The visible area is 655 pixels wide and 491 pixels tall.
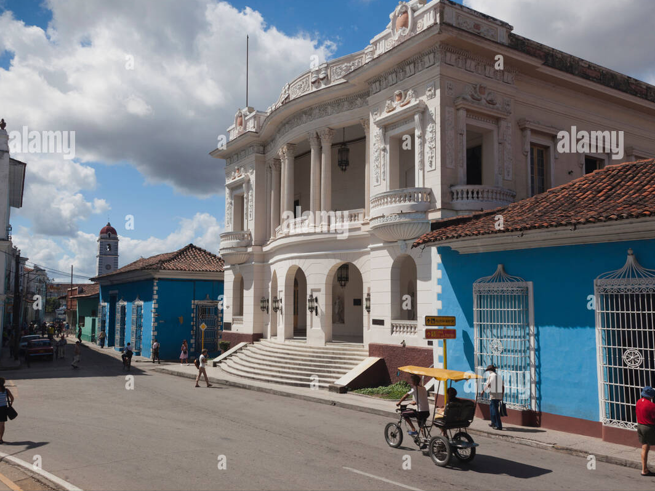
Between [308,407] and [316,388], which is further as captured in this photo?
[316,388]

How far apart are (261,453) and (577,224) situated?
830cm

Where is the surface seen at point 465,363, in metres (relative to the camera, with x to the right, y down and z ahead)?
(4.01, 3.45, 16.03)

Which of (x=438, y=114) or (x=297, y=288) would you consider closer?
(x=438, y=114)

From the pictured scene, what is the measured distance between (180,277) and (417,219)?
2069 cm

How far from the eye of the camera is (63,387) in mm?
21149

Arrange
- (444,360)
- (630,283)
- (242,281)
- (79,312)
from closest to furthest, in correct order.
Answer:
(630,283), (444,360), (242,281), (79,312)

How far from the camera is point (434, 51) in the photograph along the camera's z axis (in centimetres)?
1915

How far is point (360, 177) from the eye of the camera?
2843 cm

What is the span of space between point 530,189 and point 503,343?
28.4 ft

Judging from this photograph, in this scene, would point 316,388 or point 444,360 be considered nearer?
point 444,360

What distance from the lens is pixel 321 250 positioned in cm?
2428

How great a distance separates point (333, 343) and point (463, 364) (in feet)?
29.0

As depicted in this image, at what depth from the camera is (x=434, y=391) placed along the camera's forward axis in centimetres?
1708

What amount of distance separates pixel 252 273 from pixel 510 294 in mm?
17674

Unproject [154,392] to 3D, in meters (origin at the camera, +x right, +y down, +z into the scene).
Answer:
(-6.41, 5.43, 20.14)

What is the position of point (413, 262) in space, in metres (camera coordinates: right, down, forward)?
(3.53, 0.70, 22.58)

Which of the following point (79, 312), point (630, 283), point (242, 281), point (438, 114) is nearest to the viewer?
point (630, 283)

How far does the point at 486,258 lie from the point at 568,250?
2.54 m

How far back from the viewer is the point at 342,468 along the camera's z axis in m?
9.72

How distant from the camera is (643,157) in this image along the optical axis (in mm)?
25393

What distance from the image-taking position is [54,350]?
35221 millimetres

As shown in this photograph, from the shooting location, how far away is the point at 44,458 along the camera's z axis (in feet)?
33.3
